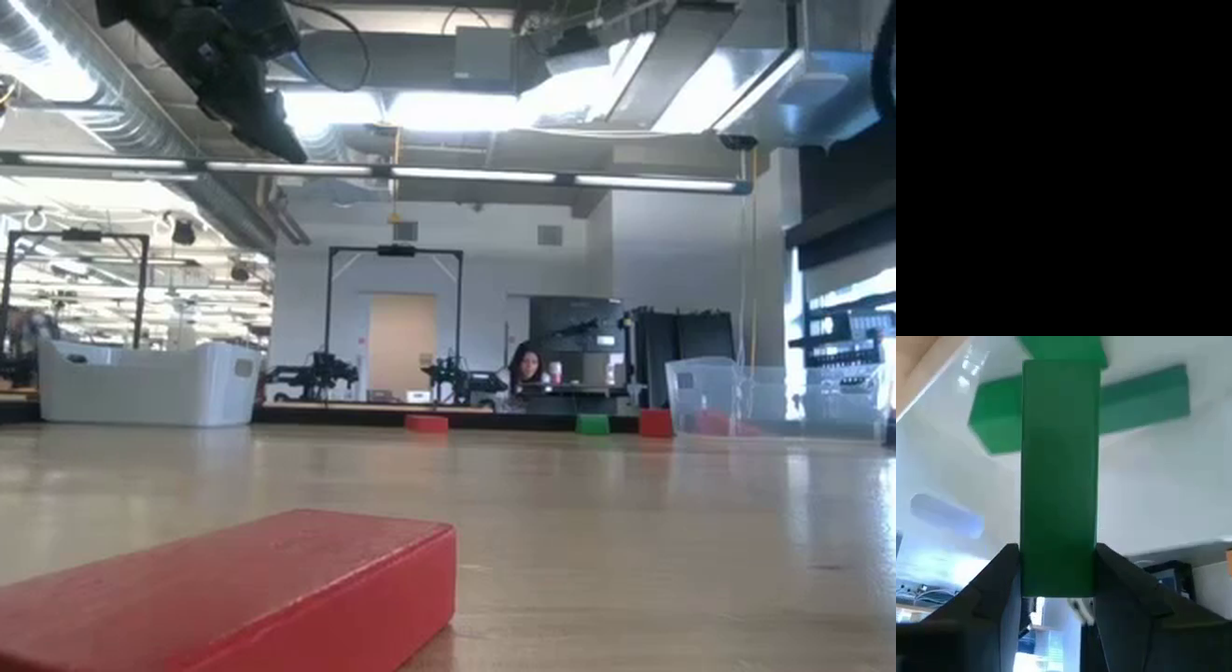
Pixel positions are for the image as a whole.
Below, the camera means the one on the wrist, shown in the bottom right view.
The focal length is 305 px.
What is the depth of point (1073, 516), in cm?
9.3
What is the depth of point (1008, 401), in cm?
17.1
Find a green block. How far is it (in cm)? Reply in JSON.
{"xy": [1057, 468], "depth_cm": 9.3}
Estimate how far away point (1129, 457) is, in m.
0.212
